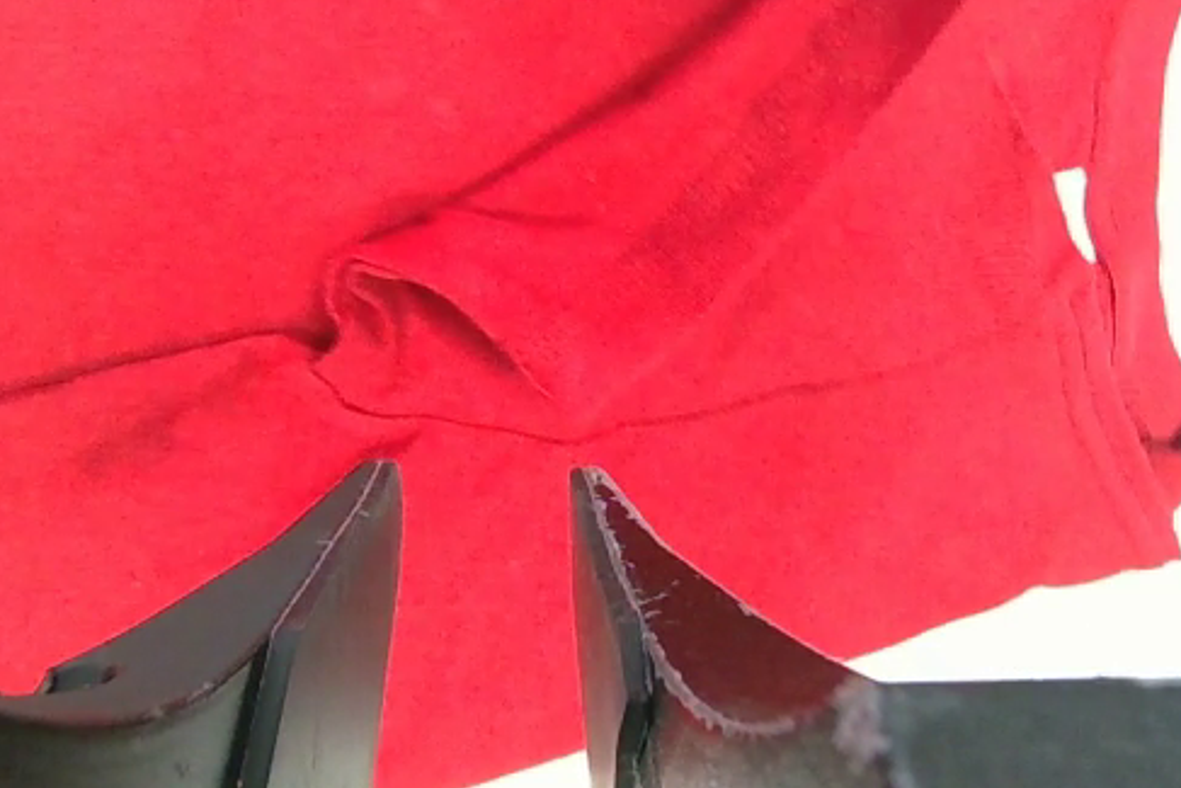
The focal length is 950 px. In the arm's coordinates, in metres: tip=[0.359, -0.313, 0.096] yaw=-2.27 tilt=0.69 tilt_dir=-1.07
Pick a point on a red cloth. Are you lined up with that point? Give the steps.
Red cloth: pixel (246, 117)
Spot straight below the gripper: (403, 370)
Offset right in the picture ≈ -0.031 m
Offset up in the picture ≈ 0.056 m
Picture right, in the arm's axes = (cos(yaw), sin(yaw)) = (cos(-2.27), sin(-2.27)) = (-0.644, -0.765)
Picture up, in the arm's axes = (-sin(yaw), cos(yaw)) = (0.765, -0.644)
Move = offset right × picture right + offset up × picture up = -0.031 × (-0.644, -0.765) + 0.056 × (0.765, -0.644) = (0.063, -0.012) m
Target = tip + move = (0.359, -0.313) + (0.063, -0.012) = (0.422, -0.325) m
Length of the move = √(0.063² + (-0.012)²) = 0.064 m
Lined up (within 0.02 m)? 0.064 ≥ 0.02, so no
